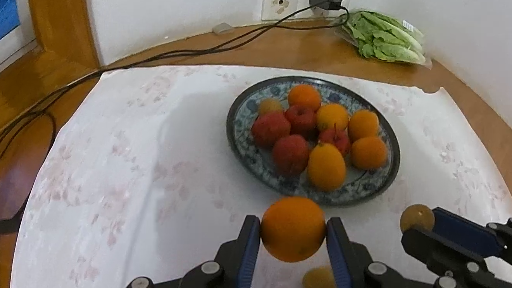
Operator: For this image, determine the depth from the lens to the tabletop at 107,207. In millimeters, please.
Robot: 153 mm.
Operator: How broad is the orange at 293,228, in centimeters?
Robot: 3.2 cm.
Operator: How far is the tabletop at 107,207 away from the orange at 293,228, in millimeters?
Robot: 160 mm.
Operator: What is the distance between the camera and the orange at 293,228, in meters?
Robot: 0.110 m.
